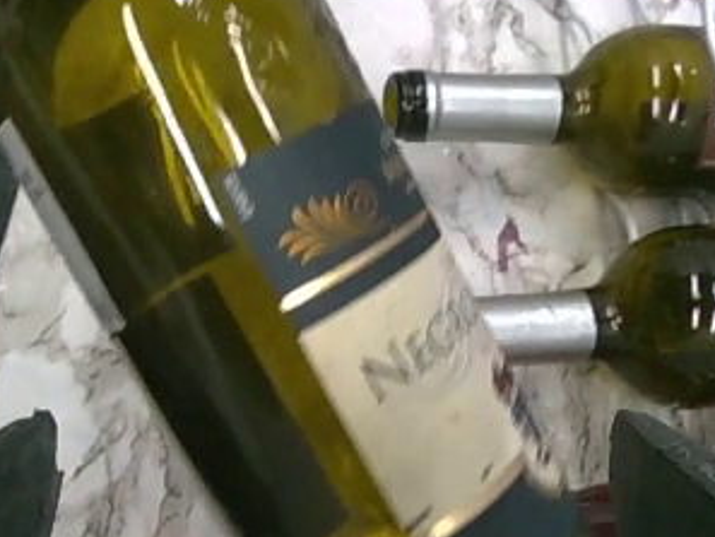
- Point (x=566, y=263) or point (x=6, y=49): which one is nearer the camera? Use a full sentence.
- Of the two, point (x=566, y=263) and point (x=6, y=49), the one nearest the camera is point (x=6, y=49).
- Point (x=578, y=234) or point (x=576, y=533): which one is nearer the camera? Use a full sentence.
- Of the two, point (x=578, y=234) and point (x=576, y=533), the one nearest the camera is point (x=576, y=533).
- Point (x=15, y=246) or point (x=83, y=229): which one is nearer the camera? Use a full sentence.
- Of the two, point (x=15, y=246) and point (x=83, y=229), the one nearest the camera is point (x=83, y=229).
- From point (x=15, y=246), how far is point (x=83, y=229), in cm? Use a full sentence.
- distance from point (x=15, y=246) to point (x=83, y=229) is roughly 21.4 cm
